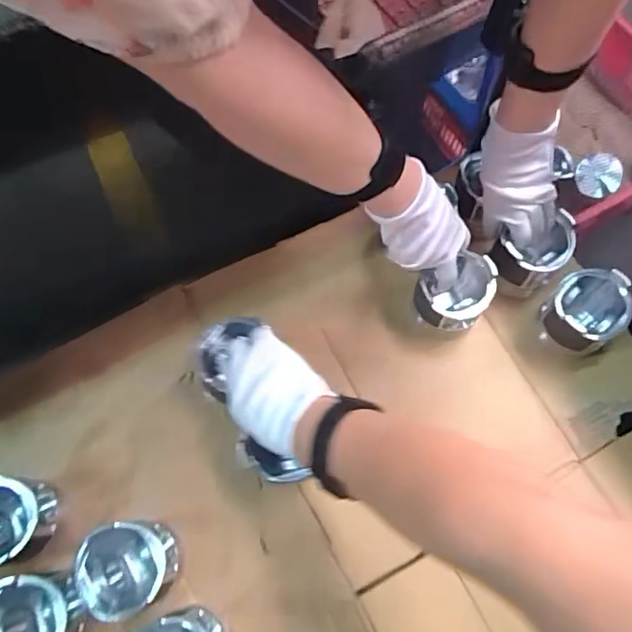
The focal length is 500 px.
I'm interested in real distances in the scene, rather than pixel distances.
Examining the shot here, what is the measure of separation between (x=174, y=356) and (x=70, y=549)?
231mm

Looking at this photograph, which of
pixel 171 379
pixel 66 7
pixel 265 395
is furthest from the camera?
pixel 171 379

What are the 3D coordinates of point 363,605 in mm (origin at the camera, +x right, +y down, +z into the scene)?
(49, 303, 507)

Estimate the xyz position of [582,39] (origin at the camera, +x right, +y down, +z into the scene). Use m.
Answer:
(0.192, -0.198, 0.367)

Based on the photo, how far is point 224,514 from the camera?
534 mm

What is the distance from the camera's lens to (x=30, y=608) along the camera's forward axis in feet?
1.602

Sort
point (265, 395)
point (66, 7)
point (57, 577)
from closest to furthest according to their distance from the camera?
1. point (66, 7)
2. point (265, 395)
3. point (57, 577)

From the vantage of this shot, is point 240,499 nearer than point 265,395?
No

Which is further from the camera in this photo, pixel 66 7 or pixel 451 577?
pixel 451 577

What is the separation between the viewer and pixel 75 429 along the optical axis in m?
0.589

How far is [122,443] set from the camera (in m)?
0.576

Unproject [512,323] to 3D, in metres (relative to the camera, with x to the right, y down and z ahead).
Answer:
(0.247, 0.010, 0.623)

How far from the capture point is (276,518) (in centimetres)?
54.6

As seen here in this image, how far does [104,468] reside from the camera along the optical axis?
1.845 feet

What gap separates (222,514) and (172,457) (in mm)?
85

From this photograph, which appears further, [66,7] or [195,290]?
[195,290]

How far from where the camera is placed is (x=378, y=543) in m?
0.534

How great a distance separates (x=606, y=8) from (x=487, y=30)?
13.3cm

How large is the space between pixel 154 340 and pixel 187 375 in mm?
66

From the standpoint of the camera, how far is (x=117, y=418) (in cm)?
59.1

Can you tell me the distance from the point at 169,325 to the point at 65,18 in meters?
0.460

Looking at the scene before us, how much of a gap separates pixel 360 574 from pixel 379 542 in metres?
0.038

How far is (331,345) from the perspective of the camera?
1.968 feet
